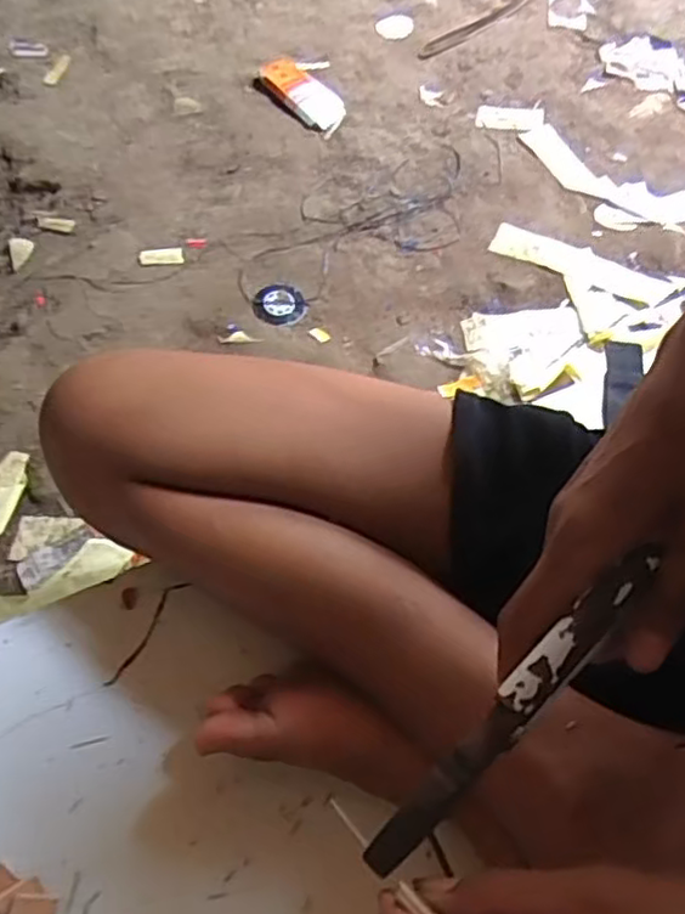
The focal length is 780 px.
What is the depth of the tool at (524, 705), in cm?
29.0
